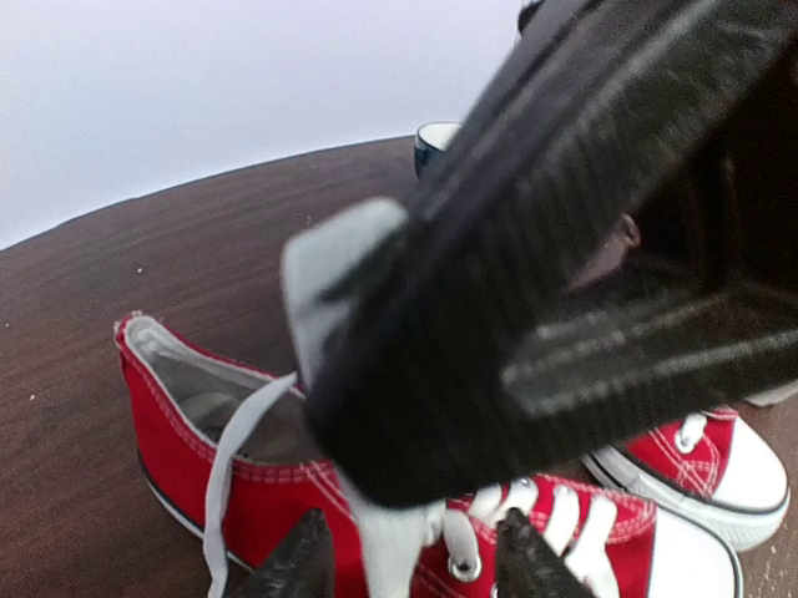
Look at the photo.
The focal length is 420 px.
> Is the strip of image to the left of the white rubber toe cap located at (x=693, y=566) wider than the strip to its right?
yes
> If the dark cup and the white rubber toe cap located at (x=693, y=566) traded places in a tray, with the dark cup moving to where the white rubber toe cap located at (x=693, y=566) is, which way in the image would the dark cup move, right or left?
right
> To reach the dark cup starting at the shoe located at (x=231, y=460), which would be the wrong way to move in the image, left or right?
left
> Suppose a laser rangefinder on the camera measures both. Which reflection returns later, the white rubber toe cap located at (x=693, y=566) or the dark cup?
the dark cup
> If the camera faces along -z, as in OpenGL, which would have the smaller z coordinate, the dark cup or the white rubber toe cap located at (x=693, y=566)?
the dark cup
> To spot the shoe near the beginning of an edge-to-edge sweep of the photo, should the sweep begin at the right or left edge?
left
